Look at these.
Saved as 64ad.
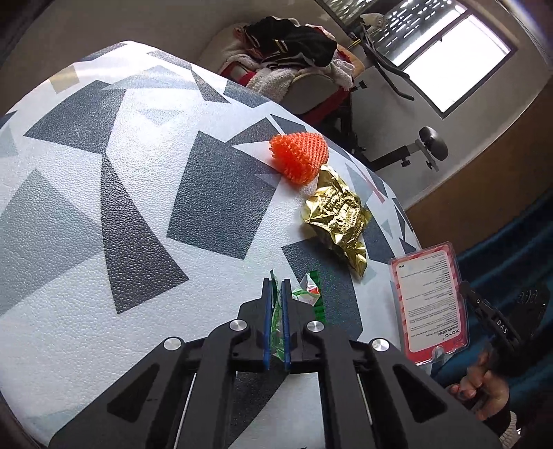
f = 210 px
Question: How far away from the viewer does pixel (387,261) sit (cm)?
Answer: ~32.6 cm

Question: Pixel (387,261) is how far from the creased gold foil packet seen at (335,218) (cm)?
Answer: ~16.6 cm

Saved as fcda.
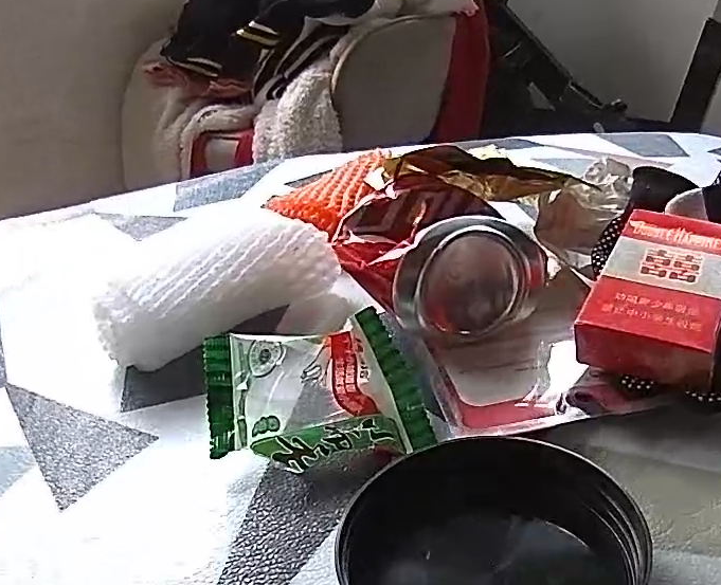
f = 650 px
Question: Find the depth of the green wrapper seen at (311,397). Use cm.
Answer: ~24.3 cm

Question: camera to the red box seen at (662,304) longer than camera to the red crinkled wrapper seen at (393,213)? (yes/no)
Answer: No

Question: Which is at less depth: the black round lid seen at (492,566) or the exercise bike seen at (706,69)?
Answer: The black round lid

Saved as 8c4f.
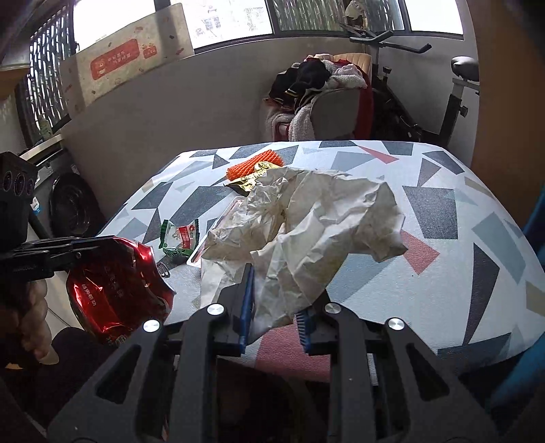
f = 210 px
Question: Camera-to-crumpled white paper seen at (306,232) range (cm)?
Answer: ~9.2 cm

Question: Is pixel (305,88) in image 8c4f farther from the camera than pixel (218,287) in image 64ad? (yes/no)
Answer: Yes

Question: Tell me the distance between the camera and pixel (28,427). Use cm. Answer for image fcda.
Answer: ~28.8 cm

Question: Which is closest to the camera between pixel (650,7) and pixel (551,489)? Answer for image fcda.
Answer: Pixel (551,489)

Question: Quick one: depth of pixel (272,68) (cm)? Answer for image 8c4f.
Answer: ~108.2 cm

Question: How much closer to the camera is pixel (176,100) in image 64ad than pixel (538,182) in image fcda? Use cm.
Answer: 10.9 cm

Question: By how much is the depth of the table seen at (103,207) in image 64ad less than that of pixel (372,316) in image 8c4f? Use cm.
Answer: 6.4 cm

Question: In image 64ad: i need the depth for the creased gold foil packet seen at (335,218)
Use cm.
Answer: ~23.7 cm

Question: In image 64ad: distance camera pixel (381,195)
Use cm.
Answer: ~51.1 cm

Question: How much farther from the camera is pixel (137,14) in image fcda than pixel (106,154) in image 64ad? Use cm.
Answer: 106.2 cm

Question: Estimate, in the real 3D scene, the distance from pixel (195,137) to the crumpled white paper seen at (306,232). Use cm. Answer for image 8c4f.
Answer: ~133.0 cm

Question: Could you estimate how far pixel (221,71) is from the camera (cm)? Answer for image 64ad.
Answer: ~69.0 cm

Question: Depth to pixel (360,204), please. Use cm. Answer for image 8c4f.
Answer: ~8.7 cm

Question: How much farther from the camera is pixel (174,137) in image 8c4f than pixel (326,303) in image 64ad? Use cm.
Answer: 96.7 cm

